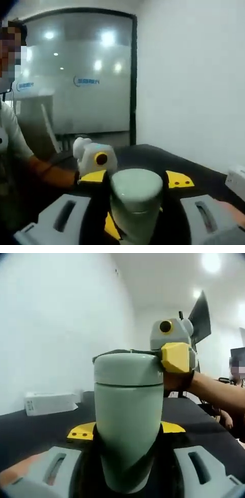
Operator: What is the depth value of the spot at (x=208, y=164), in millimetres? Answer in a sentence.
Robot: The depth is 345mm.
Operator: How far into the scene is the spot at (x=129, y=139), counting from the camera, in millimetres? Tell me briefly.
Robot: Estimated at 1048mm.
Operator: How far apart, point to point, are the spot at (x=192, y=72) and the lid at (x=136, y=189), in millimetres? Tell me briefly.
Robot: Roughly 557mm.
